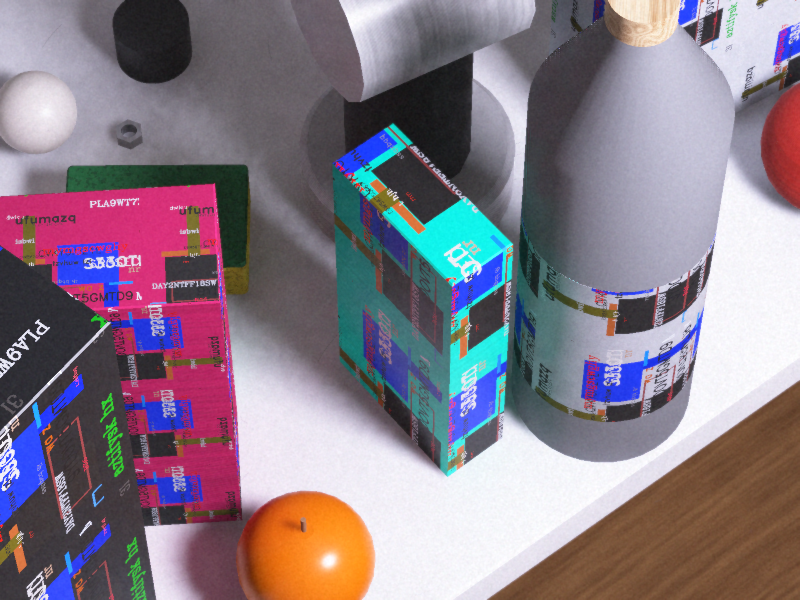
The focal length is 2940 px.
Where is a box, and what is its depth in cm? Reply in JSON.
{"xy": [421, 298], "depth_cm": 130.9}
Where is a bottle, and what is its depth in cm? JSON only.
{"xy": [617, 231], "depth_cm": 125.0}
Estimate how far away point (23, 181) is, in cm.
150.9
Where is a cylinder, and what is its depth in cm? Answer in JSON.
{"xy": [152, 39], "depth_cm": 152.3}
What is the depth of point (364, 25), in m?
1.32
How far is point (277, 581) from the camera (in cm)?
133.2
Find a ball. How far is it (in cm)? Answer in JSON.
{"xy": [36, 112], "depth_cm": 148.5}
